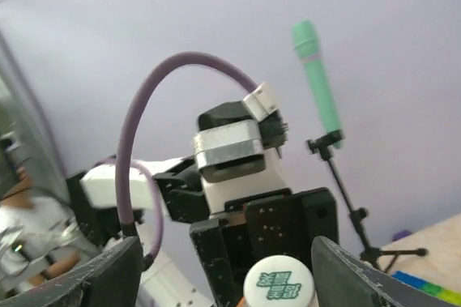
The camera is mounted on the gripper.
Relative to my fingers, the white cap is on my right.
